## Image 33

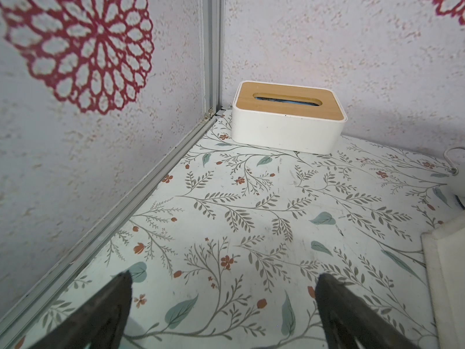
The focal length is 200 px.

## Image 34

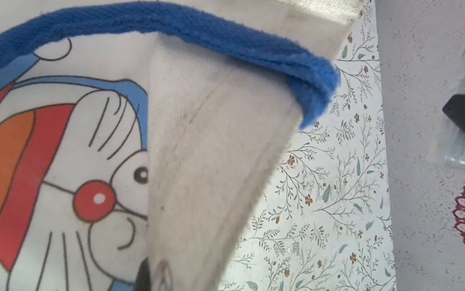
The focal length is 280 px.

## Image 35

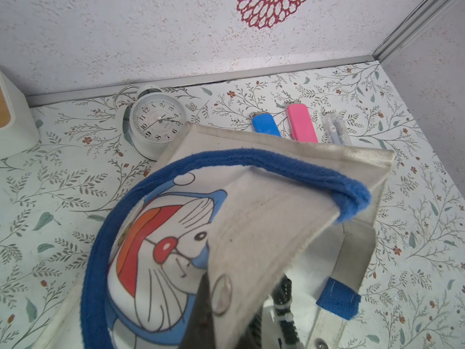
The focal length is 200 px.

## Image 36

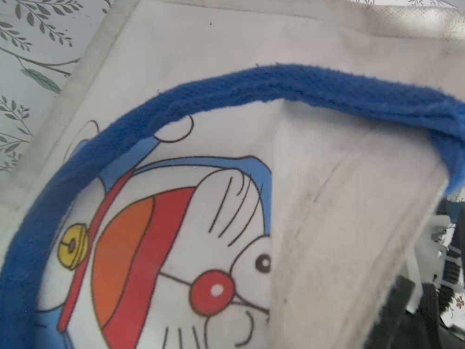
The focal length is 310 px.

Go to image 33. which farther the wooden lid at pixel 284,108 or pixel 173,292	the wooden lid at pixel 284,108
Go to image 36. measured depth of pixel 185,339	12.3 centimeters
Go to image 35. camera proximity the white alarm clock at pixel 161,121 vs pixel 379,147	the white alarm clock at pixel 161,121
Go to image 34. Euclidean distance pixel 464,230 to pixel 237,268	51.7 centimeters
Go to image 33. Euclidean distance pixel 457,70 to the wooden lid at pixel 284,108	25.6 centimeters
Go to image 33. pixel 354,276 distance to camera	19.6 centimeters
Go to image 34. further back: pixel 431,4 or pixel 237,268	pixel 431,4
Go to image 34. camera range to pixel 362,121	62.5 centimeters
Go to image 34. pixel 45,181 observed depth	11.1 centimeters
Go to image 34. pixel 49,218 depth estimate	10.8 centimeters
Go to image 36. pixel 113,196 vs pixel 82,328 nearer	pixel 82,328
